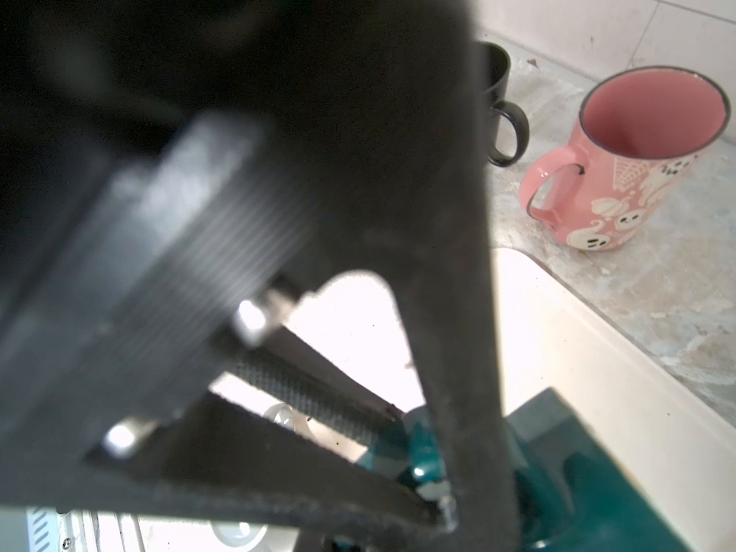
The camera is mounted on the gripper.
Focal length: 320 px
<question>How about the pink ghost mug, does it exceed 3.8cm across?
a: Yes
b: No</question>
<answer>a: Yes</answer>
